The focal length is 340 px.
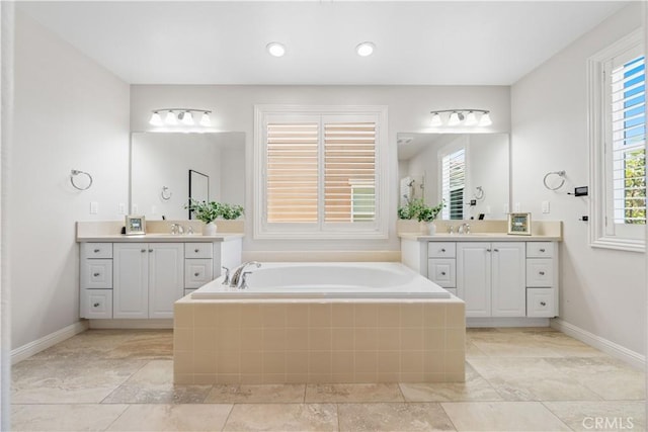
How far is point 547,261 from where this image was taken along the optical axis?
294cm

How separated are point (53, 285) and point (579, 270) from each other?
4097 millimetres

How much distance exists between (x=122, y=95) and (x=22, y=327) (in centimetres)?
222

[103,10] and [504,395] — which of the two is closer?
[504,395]

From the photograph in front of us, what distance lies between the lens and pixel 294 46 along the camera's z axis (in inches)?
107

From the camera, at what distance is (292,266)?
124 inches

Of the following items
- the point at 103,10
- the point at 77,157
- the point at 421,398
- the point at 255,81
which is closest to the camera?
the point at 421,398

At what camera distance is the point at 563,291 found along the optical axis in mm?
2895

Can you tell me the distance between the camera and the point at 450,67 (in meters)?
3.10

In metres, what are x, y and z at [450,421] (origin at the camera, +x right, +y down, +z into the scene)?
(0.60, 0.98, 1.62)

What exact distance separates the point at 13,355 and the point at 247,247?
1870mm

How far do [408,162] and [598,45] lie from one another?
167 centimetres

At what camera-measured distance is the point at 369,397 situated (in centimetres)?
184

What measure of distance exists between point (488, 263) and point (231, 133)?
2747 mm

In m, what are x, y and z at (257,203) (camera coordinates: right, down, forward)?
(-0.68, -0.12, 3.50)

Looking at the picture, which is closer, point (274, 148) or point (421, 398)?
point (421, 398)

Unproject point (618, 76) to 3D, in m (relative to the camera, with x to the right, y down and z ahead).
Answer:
(2.06, -0.98, 2.39)

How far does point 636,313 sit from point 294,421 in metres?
2.26

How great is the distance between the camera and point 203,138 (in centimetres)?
351

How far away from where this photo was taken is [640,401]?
1.77 m

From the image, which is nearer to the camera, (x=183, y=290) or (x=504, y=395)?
(x=504, y=395)

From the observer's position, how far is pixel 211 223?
3.23 m

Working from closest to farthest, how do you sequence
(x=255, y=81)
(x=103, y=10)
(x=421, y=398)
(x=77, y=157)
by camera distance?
(x=421, y=398)
(x=103, y=10)
(x=77, y=157)
(x=255, y=81)
